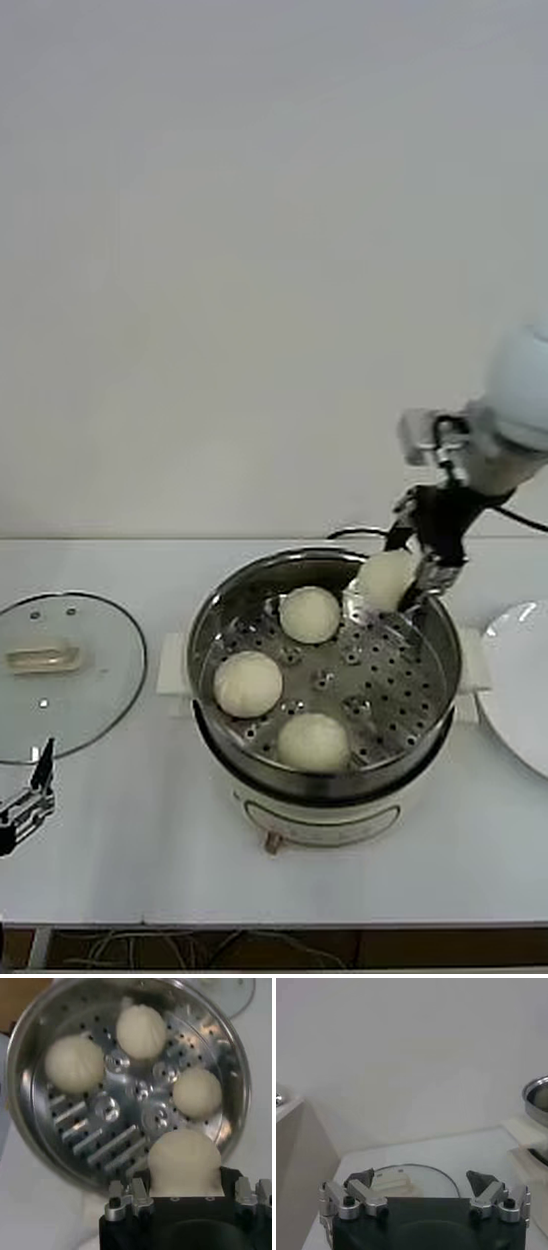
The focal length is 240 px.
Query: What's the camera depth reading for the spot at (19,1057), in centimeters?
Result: 30.7 cm.
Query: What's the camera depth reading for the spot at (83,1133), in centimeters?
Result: 35.2 cm.
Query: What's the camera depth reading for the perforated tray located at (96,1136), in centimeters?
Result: 35.2 cm.
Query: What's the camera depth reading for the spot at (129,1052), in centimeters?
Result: 35.5 cm.
